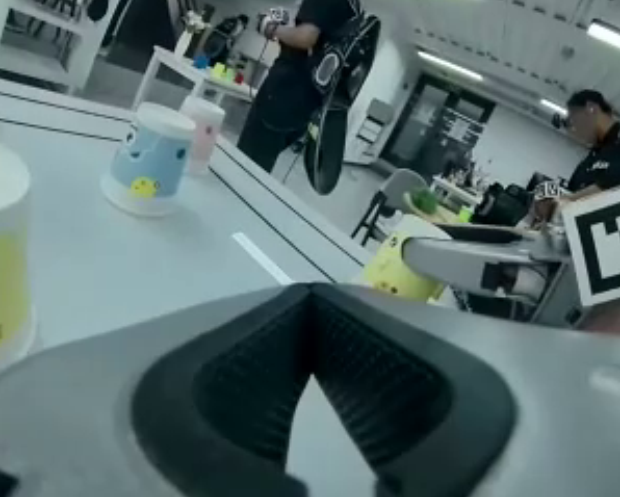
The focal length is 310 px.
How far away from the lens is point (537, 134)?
447.1 cm

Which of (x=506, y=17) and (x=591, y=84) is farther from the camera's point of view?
(x=591, y=84)

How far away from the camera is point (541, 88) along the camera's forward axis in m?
3.847

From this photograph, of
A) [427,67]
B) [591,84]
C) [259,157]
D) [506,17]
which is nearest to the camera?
[259,157]

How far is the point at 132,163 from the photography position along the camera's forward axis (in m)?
0.234

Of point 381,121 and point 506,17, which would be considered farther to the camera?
point 381,121

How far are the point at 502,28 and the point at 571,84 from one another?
1.531 meters

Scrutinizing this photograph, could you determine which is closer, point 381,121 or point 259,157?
point 259,157

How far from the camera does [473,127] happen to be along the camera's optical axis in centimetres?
469.1

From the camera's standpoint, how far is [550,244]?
197 mm

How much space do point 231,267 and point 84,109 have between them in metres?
0.315

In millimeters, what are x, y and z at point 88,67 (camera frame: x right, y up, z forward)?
(-2065, 1482, 2154)

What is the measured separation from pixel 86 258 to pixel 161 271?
52 millimetres

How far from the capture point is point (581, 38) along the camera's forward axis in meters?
2.227

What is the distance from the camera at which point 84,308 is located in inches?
6.34

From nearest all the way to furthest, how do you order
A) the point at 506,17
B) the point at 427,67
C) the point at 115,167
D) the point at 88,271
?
the point at 88,271, the point at 115,167, the point at 506,17, the point at 427,67

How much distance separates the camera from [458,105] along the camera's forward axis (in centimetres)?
470.0

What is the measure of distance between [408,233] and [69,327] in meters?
0.245

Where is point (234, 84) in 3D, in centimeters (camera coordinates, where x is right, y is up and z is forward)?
(-50.0, 102.8, 178.2)

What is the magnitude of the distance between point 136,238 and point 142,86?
2097mm

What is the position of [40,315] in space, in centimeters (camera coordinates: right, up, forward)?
(-13.5, -4.5, 14.1)

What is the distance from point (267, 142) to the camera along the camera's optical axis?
4.560 feet

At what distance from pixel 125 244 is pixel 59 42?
3692mm
